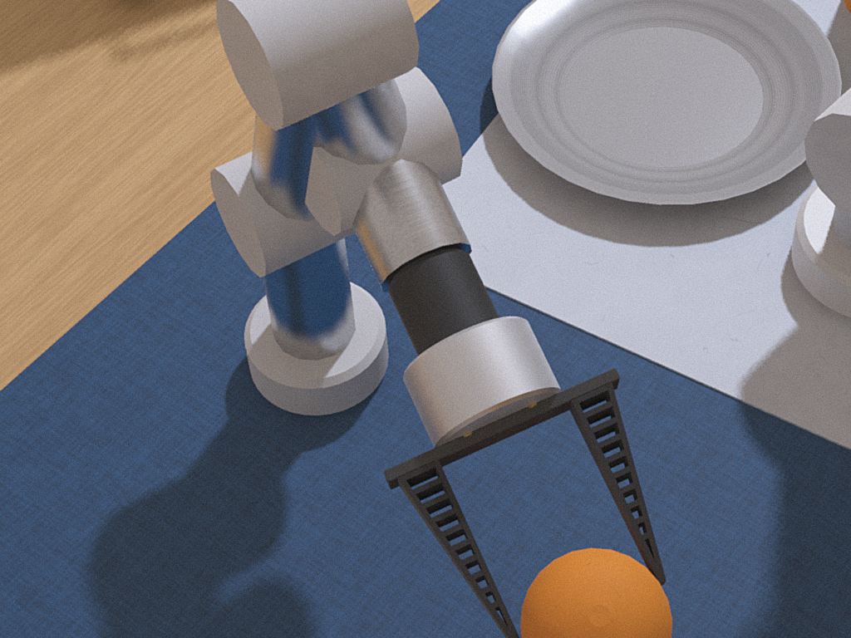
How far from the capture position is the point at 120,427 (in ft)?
3.54

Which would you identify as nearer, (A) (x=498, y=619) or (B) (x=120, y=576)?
(A) (x=498, y=619)

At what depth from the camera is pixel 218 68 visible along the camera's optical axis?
2182 millimetres

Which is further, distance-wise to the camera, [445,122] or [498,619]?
[445,122]

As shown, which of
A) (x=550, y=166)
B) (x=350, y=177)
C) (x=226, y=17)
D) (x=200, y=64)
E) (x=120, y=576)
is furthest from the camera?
(x=200, y=64)

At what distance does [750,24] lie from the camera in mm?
1250

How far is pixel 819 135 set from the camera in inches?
40.39

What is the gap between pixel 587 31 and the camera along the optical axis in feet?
4.13

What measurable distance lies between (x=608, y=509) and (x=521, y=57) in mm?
355

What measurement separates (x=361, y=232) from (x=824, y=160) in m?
0.30

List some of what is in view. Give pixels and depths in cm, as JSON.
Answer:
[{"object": "plate", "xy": [665, 93], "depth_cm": 122.3}]

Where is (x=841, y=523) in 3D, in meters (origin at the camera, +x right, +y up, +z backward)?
(0.235, -0.116, -1.016)

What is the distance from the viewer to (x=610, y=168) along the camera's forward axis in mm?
1176

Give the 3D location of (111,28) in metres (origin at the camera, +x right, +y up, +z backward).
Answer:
(-0.389, 0.360, -2.234)

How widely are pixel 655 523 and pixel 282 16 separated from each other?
0.39m

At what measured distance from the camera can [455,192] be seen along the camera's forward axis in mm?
1181

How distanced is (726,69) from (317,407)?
389mm

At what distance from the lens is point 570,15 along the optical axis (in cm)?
126.0
